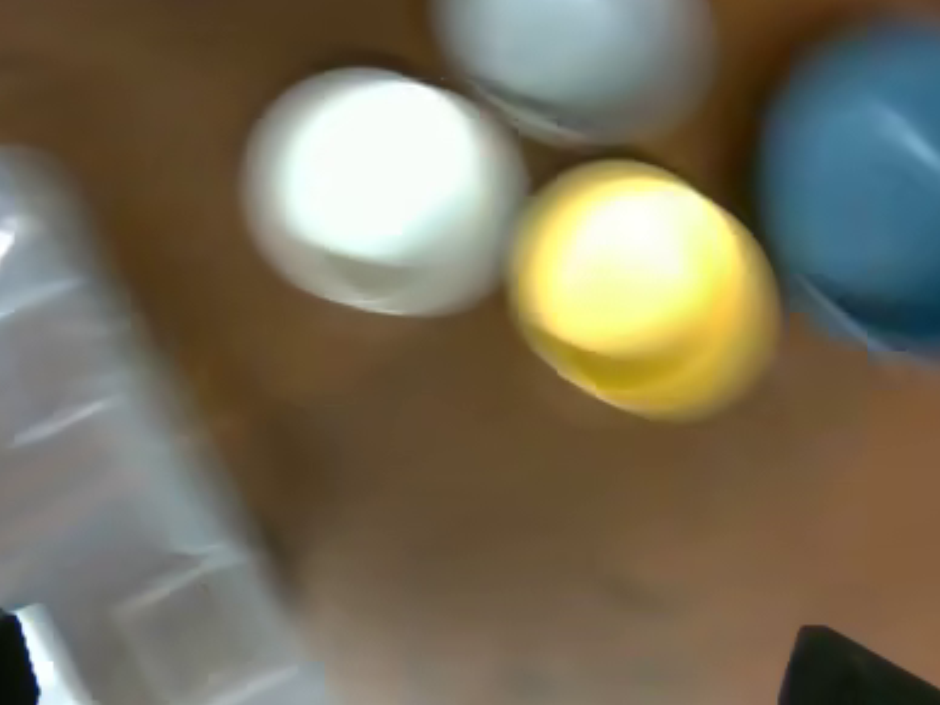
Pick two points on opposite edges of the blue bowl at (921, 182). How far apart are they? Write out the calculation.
True size ≈ 17.8 cm
Edge pixels: (926, 25), (926, 354)
Size in the image = 354 - 25 = 329 px
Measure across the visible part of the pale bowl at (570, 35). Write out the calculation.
True size ≈ 15.6 cm
Edge pixels: (444, 54), (713, 54)
Size in the image = 713 - 444 = 269 px
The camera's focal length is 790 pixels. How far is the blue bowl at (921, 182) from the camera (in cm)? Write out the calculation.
Distance = focal length * true size / size in the image = 790 * 17.8 / 329 = 42.7 cm
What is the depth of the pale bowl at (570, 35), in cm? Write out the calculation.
Distance = focal length * true size / size in the image = 790 * 15.6 / 269 = 45.8 cm
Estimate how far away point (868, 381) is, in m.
0.45
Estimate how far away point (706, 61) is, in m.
0.45
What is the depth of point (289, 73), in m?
0.44
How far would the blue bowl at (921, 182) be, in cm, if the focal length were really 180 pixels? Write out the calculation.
Distance = focal length * true size / size in the image = 180 * 17.8 / 329 = 9.7 cm
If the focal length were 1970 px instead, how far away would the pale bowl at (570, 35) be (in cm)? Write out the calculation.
Distance = focal length * true size / size in the image = 1970 * 15.6 / 269 = 114.2 cm
